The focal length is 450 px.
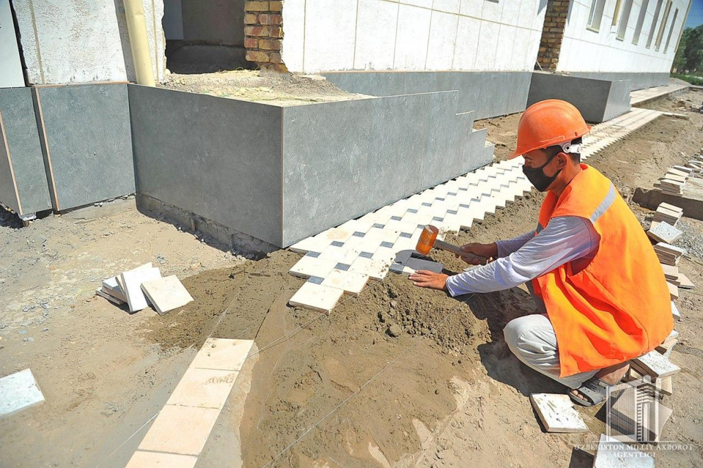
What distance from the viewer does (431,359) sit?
3047mm

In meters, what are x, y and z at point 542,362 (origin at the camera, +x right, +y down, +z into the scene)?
(1.22, 0.82, 2.89)

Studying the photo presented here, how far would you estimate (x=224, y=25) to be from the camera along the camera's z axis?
6.83 m

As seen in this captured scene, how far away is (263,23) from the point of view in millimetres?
5648

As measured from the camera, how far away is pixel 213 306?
3662 mm

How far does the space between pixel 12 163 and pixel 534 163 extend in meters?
4.63

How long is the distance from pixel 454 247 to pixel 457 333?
0.82 meters

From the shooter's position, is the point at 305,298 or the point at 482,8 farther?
the point at 482,8

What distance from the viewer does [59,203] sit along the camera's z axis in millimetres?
4680

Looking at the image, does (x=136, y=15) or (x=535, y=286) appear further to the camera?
(x=136, y=15)

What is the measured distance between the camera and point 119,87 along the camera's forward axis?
4.84 metres

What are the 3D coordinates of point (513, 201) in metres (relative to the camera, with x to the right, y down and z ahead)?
(2.23, -0.44, 6.22)

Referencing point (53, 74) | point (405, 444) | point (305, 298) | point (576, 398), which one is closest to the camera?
point (405, 444)

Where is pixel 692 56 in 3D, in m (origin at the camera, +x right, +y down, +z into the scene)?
(40.13, -20.85, 53.28)

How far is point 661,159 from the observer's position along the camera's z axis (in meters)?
10.0

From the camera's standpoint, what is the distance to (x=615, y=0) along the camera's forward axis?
1764 centimetres

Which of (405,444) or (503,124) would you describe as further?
(503,124)

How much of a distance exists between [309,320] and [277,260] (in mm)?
977

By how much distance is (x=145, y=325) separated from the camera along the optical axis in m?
3.53

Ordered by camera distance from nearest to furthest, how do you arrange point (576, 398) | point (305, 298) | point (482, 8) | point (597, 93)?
1. point (576, 398)
2. point (305, 298)
3. point (482, 8)
4. point (597, 93)

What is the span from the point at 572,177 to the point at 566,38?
14.1 m

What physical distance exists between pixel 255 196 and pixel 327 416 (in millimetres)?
2282

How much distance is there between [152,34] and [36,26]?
1095 millimetres
